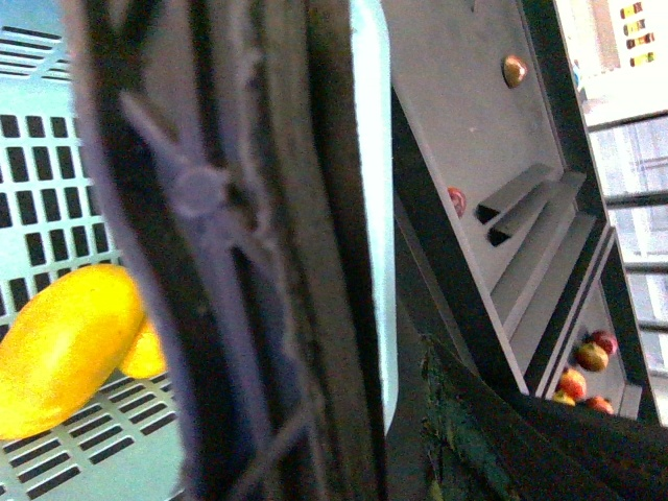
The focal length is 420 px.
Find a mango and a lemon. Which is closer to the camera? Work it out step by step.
Mango: pixel (63, 360), depth ≈ 23.0 cm
Lemon: pixel (149, 350), depth ≈ 27.0 cm
Comparison: 23.0 < 27.0
Closer to the camera: mango
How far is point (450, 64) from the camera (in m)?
0.831
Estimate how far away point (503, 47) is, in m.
0.976
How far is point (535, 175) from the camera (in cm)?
102.5
